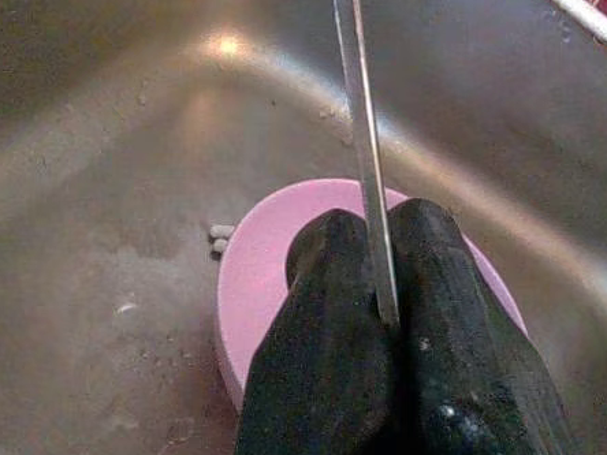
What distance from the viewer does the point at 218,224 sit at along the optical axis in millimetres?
291

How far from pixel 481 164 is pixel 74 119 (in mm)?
229

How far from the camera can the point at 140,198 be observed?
0.927ft

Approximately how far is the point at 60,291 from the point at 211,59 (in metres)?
0.15

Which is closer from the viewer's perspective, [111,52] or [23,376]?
[23,376]

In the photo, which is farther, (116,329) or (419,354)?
(116,329)

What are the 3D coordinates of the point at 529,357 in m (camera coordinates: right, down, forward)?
(0.026, 0.015, 0.062)

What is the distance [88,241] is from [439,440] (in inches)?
9.49

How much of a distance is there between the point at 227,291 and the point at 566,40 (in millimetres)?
208

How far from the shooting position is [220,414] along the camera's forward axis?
257mm

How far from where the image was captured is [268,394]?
0.204ft

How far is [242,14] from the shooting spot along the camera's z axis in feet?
1.02

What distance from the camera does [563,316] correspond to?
0.33 metres

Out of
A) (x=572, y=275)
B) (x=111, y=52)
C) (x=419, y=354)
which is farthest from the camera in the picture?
(x=572, y=275)

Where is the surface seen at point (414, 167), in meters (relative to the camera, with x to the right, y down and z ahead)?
(0.069, -0.037, 0.335)

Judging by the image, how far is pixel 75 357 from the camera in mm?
248

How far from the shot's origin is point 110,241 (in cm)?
27.2

